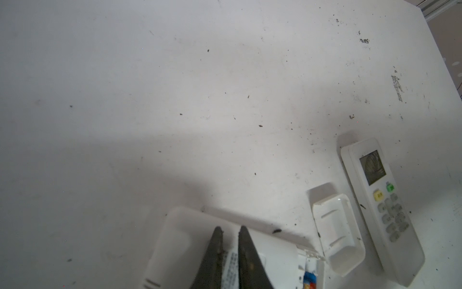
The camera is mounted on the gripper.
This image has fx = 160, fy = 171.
(1) The white remote control at pixel [393, 235]: nearer than 4 inches to the end effector's fingertips? Yes or no?
Solution: no
